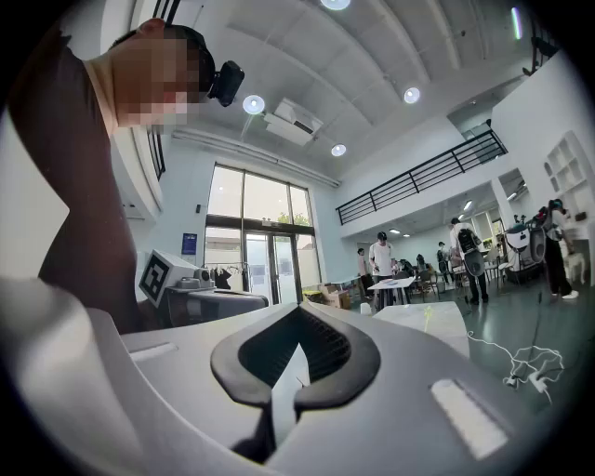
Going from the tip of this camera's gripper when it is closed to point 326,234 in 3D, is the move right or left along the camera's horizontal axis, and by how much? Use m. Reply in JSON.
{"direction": "right", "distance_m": 0.975}

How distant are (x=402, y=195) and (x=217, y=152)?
18.451 ft

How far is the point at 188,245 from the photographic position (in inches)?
94.58

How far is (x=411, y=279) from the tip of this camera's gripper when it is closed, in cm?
271.4

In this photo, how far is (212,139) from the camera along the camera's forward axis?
119.73 inches

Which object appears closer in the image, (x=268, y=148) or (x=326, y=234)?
(x=268, y=148)

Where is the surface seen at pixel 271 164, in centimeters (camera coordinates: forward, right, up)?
(419.4, -90.6, 227.9)

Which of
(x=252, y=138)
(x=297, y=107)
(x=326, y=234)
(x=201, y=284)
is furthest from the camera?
(x=326, y=234)

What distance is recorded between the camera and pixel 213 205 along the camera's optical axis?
316.1cm

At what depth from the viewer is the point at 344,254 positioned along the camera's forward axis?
201.55 inches

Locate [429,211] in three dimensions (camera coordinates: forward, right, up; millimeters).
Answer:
(3512, 4123, 750)

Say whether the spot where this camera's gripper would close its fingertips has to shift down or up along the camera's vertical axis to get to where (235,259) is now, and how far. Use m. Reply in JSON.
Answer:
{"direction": "down", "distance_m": 0.539}

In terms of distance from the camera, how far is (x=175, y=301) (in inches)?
5.67

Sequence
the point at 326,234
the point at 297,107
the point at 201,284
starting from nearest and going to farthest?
the point at 201,284
the point at 297,107
the point at 326,234

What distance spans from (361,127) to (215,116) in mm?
4741

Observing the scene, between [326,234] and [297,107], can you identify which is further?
[326,234]

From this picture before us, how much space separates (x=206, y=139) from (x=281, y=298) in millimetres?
4781

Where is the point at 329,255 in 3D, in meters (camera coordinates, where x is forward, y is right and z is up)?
(4.691, 1.029, -0.684)

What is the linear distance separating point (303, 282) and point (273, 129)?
458.3 centimetres

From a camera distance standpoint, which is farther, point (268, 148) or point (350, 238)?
point (350, 238)

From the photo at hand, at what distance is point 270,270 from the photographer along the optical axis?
3.647 metres

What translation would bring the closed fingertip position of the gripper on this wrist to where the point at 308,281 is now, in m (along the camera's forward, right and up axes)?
(4.145, 0.284, -1.384)

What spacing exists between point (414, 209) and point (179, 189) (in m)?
6.038

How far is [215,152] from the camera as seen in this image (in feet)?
10.803

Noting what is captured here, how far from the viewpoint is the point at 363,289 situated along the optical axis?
422.7 centimetres

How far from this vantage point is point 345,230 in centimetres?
521.5

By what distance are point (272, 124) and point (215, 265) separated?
12.764 ft
